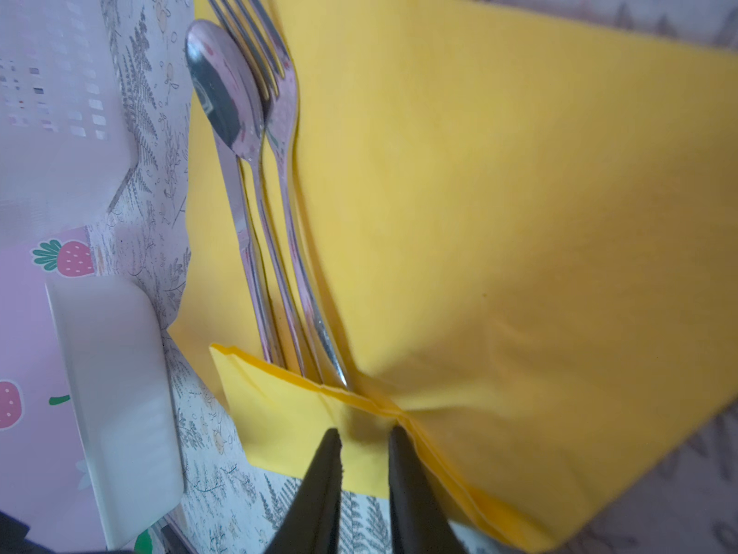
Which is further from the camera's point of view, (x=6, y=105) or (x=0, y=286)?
(x=0, y=286)

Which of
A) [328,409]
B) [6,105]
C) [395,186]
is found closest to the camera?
[395,186]

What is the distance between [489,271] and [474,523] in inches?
2.35

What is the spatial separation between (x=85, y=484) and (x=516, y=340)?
2.572ft

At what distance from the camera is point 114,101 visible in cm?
22.9

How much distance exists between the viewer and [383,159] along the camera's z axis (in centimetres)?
8.1

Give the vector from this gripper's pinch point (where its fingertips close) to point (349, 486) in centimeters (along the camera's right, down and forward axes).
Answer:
(-0.5, 2.3, 1.9)

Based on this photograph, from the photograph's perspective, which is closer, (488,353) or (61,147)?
(488,353)

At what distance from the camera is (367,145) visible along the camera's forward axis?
84 mm

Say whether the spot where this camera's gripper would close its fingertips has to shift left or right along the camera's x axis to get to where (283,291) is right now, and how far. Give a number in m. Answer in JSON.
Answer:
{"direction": "left", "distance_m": 0.032}

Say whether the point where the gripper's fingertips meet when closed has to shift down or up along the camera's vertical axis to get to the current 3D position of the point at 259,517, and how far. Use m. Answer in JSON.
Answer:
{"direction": "down", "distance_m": 0.091}

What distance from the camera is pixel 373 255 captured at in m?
0.089

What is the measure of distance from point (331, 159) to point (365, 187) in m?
0.016

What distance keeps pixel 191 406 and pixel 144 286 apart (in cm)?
12.6

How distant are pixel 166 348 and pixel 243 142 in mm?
239

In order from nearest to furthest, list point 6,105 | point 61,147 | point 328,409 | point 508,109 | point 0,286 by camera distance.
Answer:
point 508,109
point 328,409
point 6,105
point 61,147
point 0,286

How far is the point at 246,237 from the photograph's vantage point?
0.448 feet

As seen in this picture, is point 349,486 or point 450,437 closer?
point 450,437

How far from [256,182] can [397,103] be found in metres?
0.071

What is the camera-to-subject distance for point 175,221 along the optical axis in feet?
0.688

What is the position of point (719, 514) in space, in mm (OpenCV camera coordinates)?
(57, 36, 52)

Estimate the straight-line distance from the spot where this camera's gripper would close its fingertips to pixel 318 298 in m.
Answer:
0.046

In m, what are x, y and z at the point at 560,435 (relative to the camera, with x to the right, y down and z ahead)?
(0.039, 0.030, 0.064)

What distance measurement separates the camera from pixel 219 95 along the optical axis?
0.110 metres

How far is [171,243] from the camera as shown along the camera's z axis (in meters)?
0.223

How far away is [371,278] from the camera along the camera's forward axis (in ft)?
0.300

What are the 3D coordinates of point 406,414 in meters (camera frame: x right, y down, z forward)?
(0.011, 0.037, 0.091)
